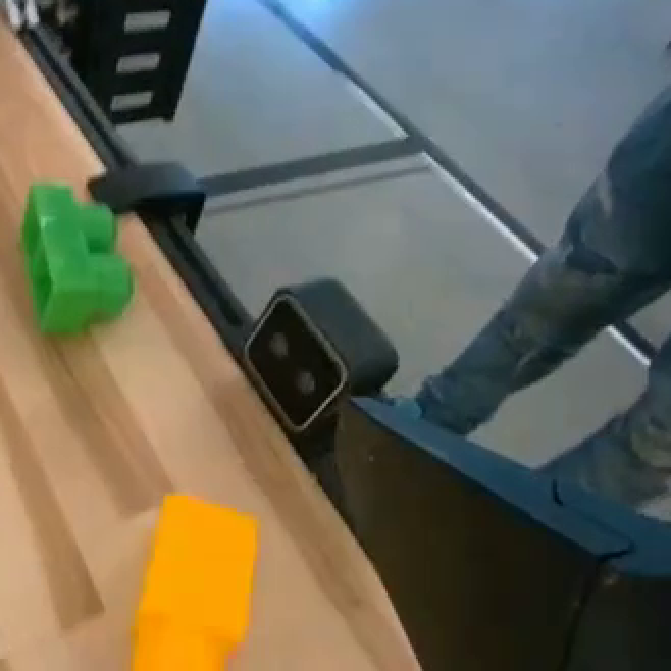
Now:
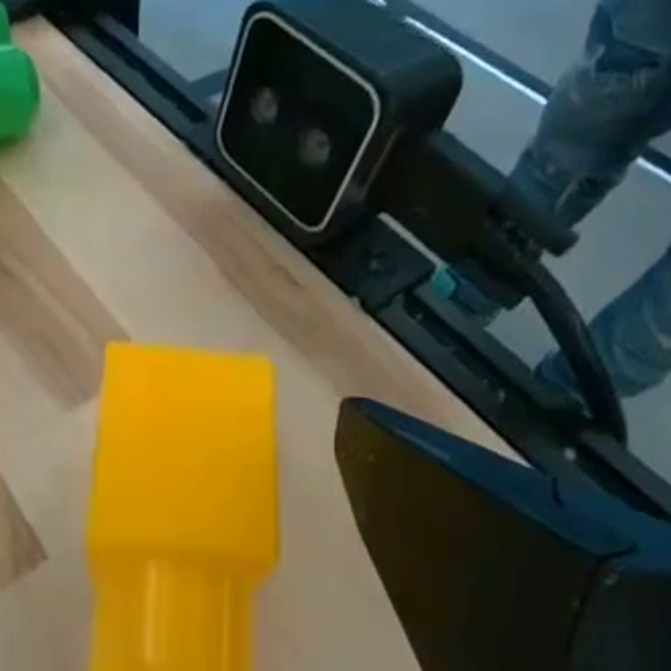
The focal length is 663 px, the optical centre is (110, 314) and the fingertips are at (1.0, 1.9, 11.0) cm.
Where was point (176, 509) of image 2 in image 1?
[195, 602]
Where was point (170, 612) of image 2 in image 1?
[182, 658]
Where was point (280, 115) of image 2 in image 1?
[287, 354]
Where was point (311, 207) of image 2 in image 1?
[298, 414]
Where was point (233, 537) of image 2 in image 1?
[223, 623]
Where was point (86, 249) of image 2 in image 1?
[149, 411]
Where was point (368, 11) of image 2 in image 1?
[351, 311]
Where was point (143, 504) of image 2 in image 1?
[178, 596]
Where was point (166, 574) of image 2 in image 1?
[182, 636]
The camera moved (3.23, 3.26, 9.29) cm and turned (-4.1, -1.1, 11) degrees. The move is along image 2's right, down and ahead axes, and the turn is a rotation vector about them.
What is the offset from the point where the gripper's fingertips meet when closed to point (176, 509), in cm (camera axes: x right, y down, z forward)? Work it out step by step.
In image 1: (195, 602)
Lens distortion: small
Corrected for the turn = (195, 602) rotated by (4.1, 1.1, -11) degrees = (253, 526)
Disparity in x = 253 - 176 = 77 px
Pixels from centre = 253 - 110 = 143 px
Depth = (focal length × move right - pixels from centre × move ahead) / disparity = (663 × 3.23 - 143 × 9.29) / 77 = (2141.49 - 1328.47) / 77 = 813.02 / 77 = 10.6 cm
Right of the camera = (x - centre x) × depth / focal length = (176 - 110) × 10.6 / 663 = 1.1 cm
Down from the camera = (y - centre y) × depth / focal length = (509 - 314) × 10.6 / 663 = 3.1 cm
Offset = (right, down, depth) - fingertips = (1.1, 3.1, 10.6) - (1.0, 1.9, 11.0) = (0.1, 1.2, -0.4) cm
If I closed now, would that point be between the fingertips? yes
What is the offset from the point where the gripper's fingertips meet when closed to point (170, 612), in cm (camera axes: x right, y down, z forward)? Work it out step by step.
In image 1: (182, 658)
Lens distortion: small
Corrected for the turn = (182, 658) rotated by (4.1, 1.1, -11) degrees = (250, 581)
Disparity in x = 250 - 170 = 80 px
Pixels from centre = 250 - 110 = 140 px
Depth = (focal length × move right - pixels from centre × move ahead) / disparity = (663 × 3.23 - 140 × 9.29) / 80 = (2141.49 - 1300.6) / 80 = 840.89 / 80 = 10.5 cm
Right of the camera = (x - centre x) × depth / focal length = (170 - 110) × 10.5 / 663 = 1.0 cm
Down from the camera = (y - centre y) × depth / focal length = (612 - 314) × 10.5 / 663 = 4.7 cm
Offset = (right, down, depth) - fingertips = (1.0, 4.7, 10.5) - (1.0, 1.9, 11.0) = (0.0, 2.8, -0.5) cm
If I closed now, would that point be between the fingertips? no
